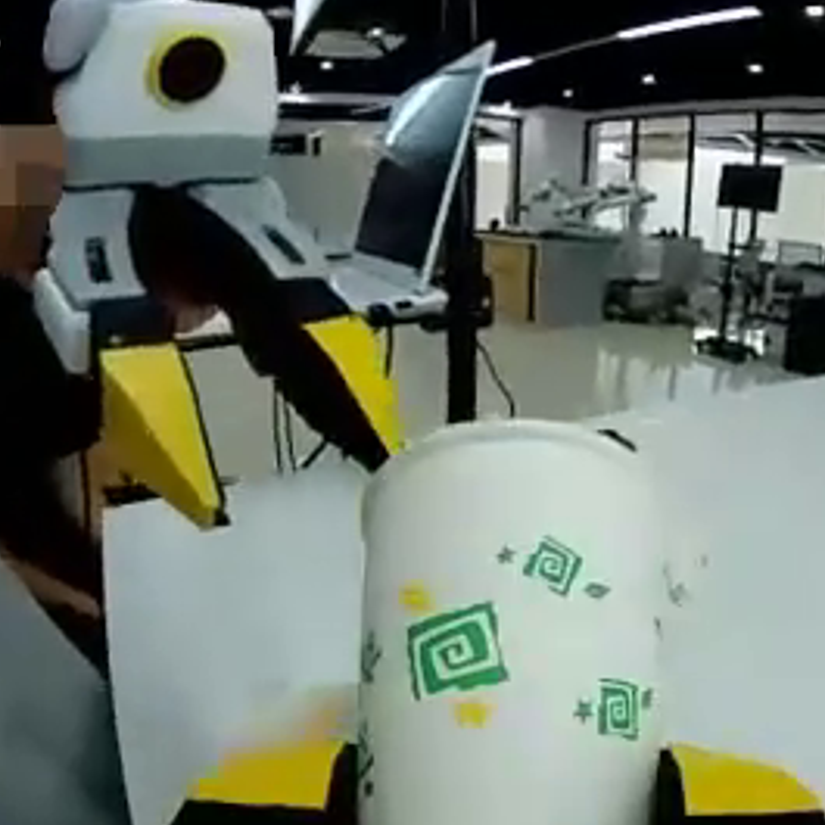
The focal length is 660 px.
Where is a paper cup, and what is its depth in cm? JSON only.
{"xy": [515, 533], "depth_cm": 11.6}
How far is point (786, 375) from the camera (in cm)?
408.2
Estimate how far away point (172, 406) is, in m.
0.142
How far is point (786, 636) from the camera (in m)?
0.379
